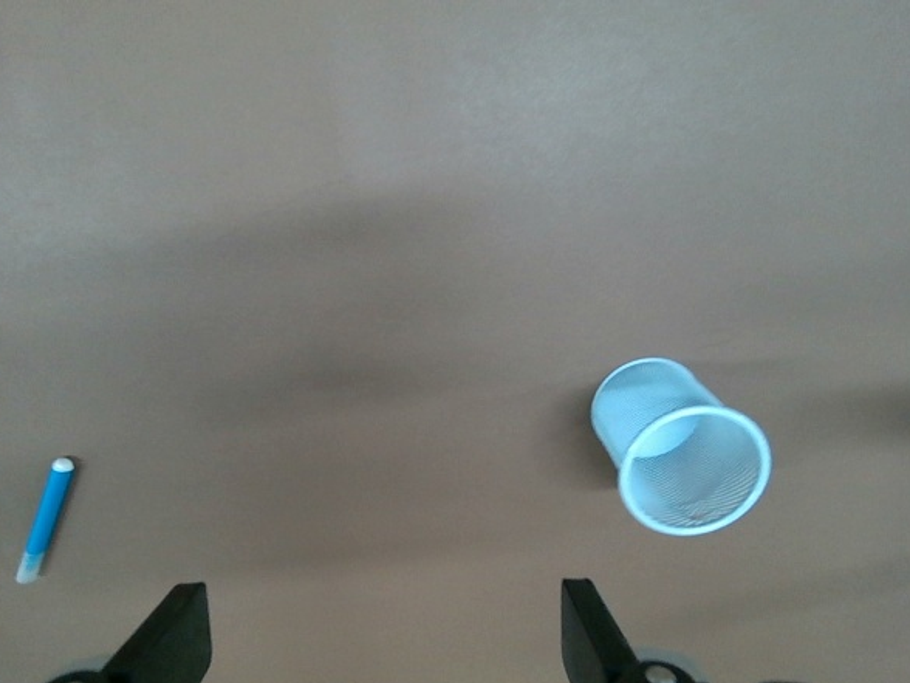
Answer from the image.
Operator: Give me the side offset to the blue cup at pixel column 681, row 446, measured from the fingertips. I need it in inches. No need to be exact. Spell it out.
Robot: Right by eight inches.
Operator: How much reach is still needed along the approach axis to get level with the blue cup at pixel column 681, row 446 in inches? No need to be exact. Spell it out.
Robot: Eleven inches.
